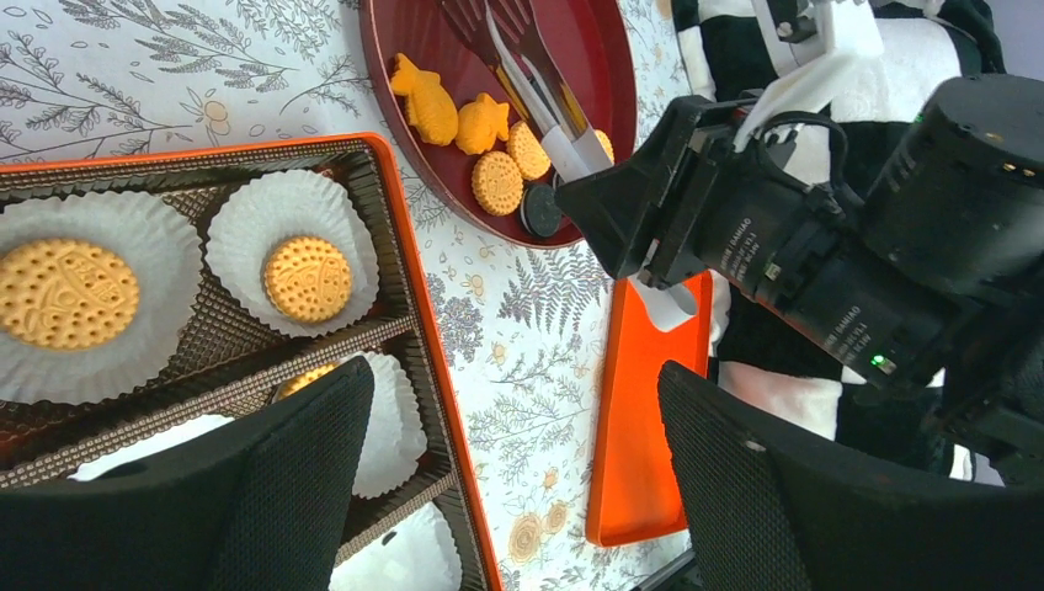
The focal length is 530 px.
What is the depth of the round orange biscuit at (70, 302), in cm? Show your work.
Physical size ≈ 4.6 cm
Edge pixels: (70, 239), (70, 350)
Size in pixels = 350 − 239 = 111 px
Distance = focal length × physical size / size in pixels = 530 × 4.6 / 111 = 22.0 cm
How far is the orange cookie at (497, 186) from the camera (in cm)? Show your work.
Physical size ≈ 4.8 cm
Edge pixels: (497, 152), (497, 214)
Size in pixels = 214 − 152 = 62 px
Distance = focal length × physical size / size in pixels = 530 × 4.8 / 62 = 41.0 cm
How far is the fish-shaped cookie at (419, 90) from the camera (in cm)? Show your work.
Physical size ≈ 6.3 cm
Edge pixels: (402, 55), (446, 144)
Size in pixels = √((446 − 402)² + (144 − 55)²) = 99 px
Distance = focal length × physical size / size in pixels = 530 × 6.3 / 99 = 33.7 cm
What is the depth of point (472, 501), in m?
0.336
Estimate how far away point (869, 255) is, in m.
0.213
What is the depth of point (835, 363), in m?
0.606
